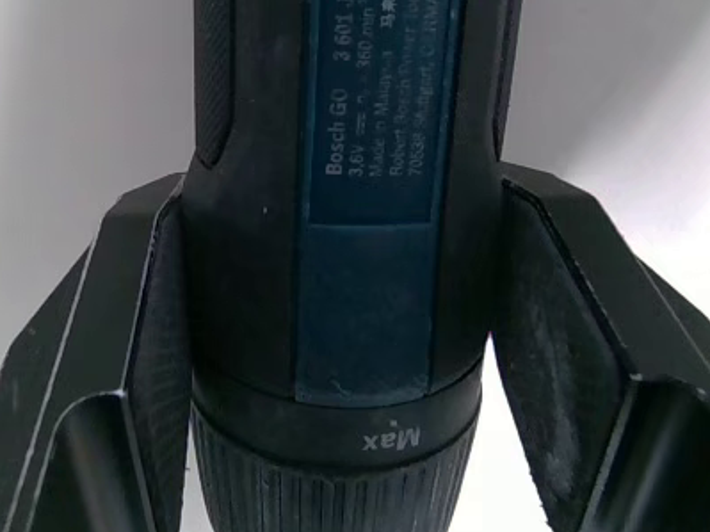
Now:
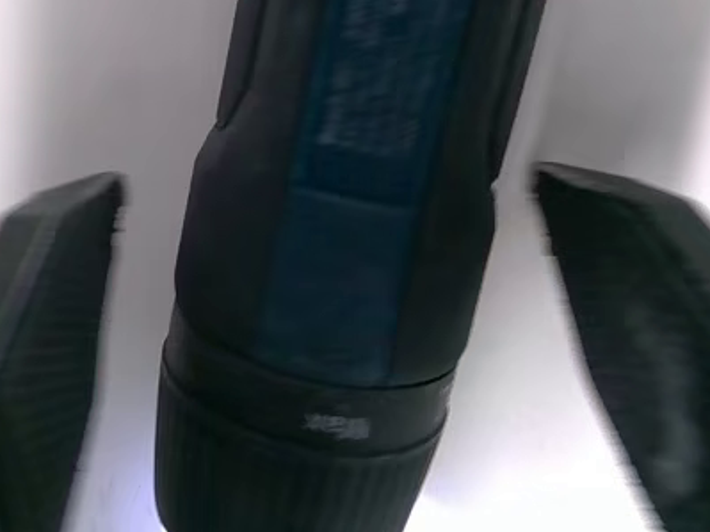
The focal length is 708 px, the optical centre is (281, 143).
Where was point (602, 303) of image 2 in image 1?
on the gripper
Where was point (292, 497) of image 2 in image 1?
moved
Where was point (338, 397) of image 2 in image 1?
moved
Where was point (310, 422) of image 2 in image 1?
moved
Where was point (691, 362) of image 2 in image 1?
on the gripper
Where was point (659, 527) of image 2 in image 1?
on the gripper
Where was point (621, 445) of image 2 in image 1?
on the gripper
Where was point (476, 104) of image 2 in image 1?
on the gripper
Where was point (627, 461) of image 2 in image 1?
on the gripper
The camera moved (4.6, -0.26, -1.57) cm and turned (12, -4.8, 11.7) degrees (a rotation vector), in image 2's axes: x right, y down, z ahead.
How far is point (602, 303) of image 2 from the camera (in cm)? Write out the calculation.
Same point in image 1: it moves with the camera, so can't triangulate
Estimated depth ≈ 8.4 cm
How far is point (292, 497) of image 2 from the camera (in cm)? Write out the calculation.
Same point in image 1: it moved, so can't triangulate
Estimated depth ≈ 8.5 cm
